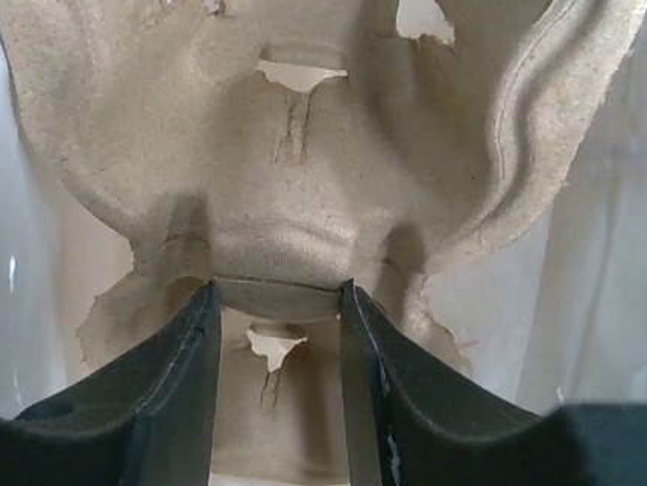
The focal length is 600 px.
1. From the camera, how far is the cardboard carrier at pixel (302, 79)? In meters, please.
0.153 meters or so.
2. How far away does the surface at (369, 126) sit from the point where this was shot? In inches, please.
It's 5.8 inches away.
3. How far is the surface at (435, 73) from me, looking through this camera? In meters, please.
It's roughly 0.132 meters from the lens.
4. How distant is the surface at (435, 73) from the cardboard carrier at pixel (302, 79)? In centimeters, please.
roughly 3.7 centimeters
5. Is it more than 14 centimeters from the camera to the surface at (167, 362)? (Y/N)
N
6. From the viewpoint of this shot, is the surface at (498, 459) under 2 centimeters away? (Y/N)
N
